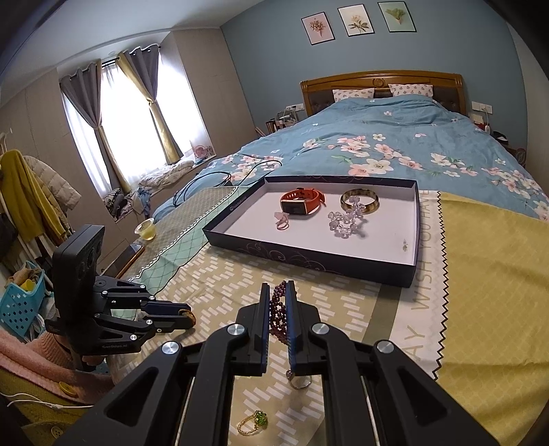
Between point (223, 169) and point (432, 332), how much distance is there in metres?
1.09

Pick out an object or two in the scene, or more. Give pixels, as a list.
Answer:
- bead bracelet (277,313)

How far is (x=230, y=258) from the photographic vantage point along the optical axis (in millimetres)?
302

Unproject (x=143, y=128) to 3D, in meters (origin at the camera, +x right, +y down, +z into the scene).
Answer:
(-1.620, -1.337, 1.951)

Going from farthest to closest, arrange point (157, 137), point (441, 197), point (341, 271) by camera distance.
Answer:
1. point (157, 137)
2. point (441, 197)
3. point (341, 271)

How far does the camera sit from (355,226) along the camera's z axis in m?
0.28

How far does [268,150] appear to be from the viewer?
1.20 metres

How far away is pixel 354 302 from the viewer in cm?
19.0

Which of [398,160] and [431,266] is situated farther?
[398,160]

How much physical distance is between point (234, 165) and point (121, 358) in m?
1.05

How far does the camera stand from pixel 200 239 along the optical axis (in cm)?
36.6

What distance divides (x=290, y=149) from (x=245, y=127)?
6.803ft

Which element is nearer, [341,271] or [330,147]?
[341,271]

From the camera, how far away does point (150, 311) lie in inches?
8.06

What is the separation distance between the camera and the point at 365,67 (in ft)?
4.96

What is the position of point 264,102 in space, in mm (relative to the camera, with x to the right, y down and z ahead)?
(-151, -1874, 2498)

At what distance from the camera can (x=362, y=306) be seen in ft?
0.60

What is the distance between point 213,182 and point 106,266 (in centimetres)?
165.6
